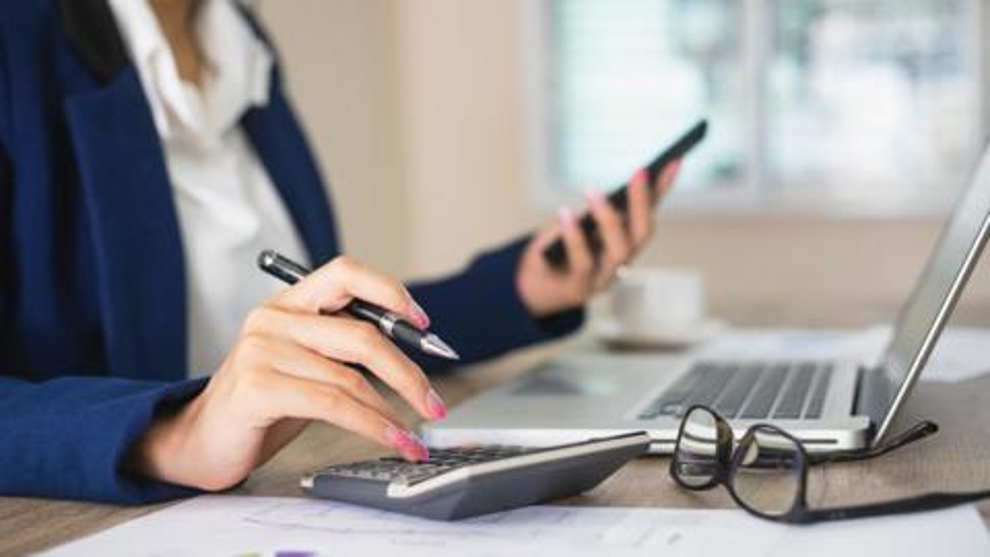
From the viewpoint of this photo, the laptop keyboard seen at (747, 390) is 1.50 meters away.
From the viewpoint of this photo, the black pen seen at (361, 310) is 1.26 meters away.
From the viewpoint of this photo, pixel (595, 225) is 1.77 meters away.
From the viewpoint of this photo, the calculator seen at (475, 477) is 1.16 meters away.
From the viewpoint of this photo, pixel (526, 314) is 1.78 meters away.
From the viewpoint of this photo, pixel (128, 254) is 1.57 meters away.
